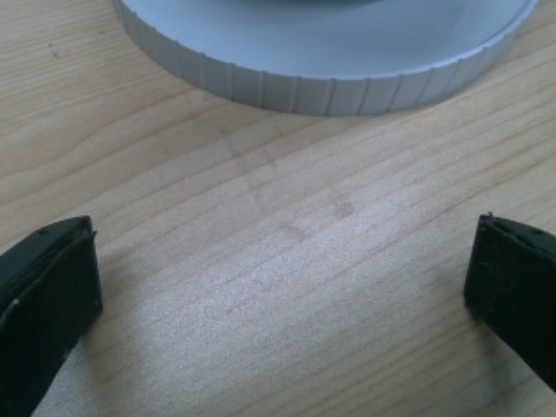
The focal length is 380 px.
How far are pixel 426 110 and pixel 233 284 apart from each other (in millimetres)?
95

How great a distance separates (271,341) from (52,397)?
0.184 ft

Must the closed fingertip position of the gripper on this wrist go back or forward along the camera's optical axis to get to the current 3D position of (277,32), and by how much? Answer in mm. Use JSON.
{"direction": "forward", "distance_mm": 26}

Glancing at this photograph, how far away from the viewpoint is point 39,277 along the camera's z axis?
64 mm

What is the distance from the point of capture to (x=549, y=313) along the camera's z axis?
0.242 ft

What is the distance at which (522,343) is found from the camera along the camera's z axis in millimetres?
81

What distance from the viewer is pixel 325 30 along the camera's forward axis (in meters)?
0.141

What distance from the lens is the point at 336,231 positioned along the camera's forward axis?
119 millimetres

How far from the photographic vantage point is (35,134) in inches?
4.98

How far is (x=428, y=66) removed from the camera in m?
0.127

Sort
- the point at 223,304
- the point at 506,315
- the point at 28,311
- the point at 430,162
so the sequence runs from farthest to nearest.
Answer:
the point at 430,162 → the point at 223,304 → the point at 506,315 → the point at 28,311

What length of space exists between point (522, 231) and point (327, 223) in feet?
0.171

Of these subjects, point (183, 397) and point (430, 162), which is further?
point (430, 162)

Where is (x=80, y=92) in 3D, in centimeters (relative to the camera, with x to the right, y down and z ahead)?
(-7.5, -4.4, 13.6)

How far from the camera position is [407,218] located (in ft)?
0.406

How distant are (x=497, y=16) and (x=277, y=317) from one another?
13.4 centimetres

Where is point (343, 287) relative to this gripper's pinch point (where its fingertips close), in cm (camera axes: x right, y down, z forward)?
(2.0, 1.5, -0.2)

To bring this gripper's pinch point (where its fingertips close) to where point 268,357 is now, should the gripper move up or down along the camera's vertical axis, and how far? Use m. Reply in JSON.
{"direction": "down", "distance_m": 0.033}

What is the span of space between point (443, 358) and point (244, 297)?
5.7 cm

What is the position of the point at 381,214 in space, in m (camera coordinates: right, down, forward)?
(0.032, 0.002, 0.123)

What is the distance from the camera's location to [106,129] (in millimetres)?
130

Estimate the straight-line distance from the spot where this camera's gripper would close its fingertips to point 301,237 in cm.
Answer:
0.9

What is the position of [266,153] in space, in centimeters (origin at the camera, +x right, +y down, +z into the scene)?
(-0.4, -1.9, 13.0)

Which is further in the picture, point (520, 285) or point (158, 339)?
point (158, 339)

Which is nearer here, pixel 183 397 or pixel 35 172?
pixel 183 397

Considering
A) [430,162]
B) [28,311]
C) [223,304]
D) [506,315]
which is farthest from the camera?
[430,162]

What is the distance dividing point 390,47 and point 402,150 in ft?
0.123
